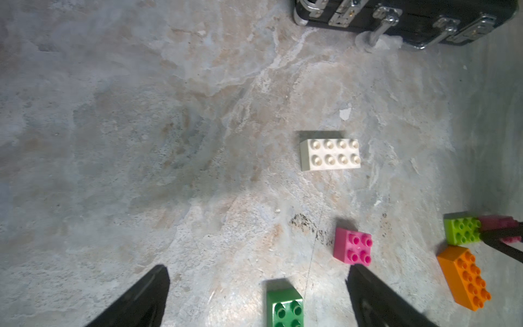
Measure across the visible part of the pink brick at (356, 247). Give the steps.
Actual size ≈ 3.8 cm
Endpoints: (334, 244), (370, 249)
Size in pixels = sqrt((370 - 334)^2 + (249 - 244)^2) = 36 px
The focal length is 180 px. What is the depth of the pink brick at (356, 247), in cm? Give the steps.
Depth = focal length * actual size / size in pixels = 180 * 3.8 / 36 = 19.0 cm
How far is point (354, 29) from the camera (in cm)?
23.5
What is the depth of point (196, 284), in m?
0.18
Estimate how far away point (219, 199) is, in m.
0.19
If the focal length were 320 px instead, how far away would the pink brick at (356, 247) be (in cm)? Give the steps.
Depth = focal length * actual size / size in pixels = 320 * 3.8 / 36 = 33.8 cm
